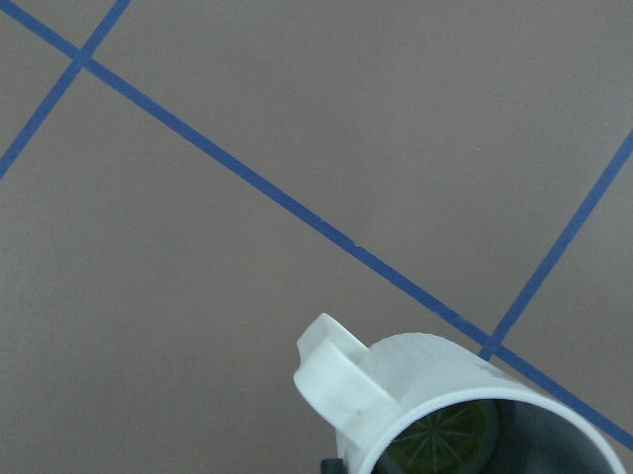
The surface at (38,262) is 0.00 metres above the work surface.
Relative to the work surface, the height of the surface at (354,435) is 0.22 metres.
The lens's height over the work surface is 0.36 metres.
